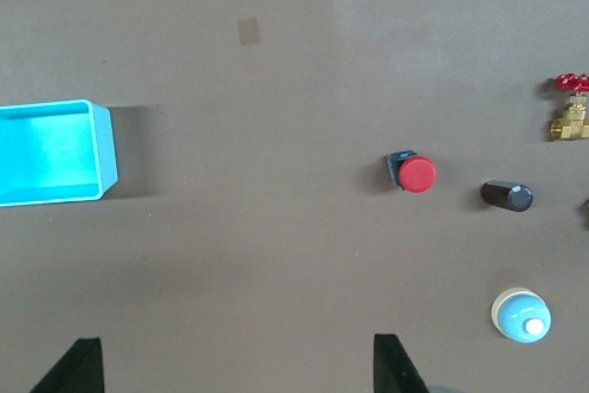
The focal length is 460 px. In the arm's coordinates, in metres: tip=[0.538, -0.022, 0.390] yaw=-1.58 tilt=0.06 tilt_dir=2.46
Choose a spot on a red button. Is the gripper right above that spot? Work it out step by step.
Red button: pixel (416, 173)
Spot straight below the gripper: (274, 179)
Gap right in the picture: about 0.151 m
Gap up in the picture: about 0.014 m
Picture right, in the arm's axes = (cos(yaw), sin(yaw)) = (cos(-1.58), sin(-1.58)) = (-0.009, -1.000)
Picture up, in the arm's axes = (-sin(yaw), cos(yaw)) = (1.000, -0.009)
Move = gap right * picture right + gap up * picture up = 0.151 * (-0.009, -1.000) + 0.014 * (1.000, -0.009) = (0.013, -0.151) m
New position = tip + move = (0.538, -0.022) + (0.013, -0.151) = (0.551, -0.173) m
Distance to move = sqrt(0.013^2 + (-0.151)^2) = 0.152 m
Lined up (within 0.02 m)? 0.152 >= 0.02, so no
